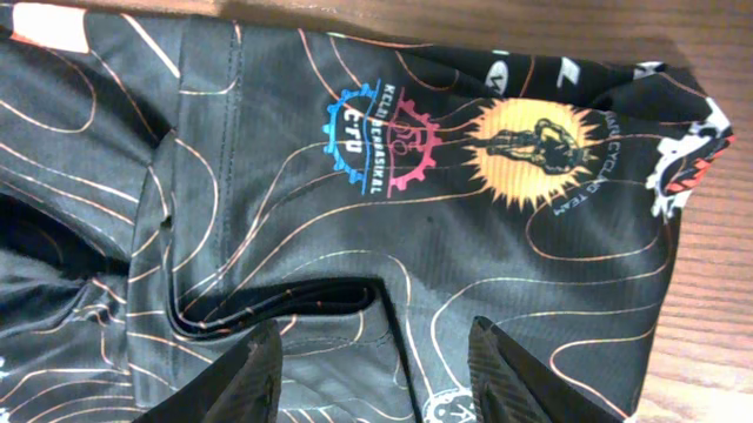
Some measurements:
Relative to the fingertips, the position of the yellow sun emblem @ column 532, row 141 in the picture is higher.
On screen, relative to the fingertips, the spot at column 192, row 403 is lower.
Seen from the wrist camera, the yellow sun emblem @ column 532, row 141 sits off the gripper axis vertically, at 4.2 cm up.
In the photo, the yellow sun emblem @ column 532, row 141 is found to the right of the gripper.
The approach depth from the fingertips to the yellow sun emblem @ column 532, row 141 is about 4.4 cm.
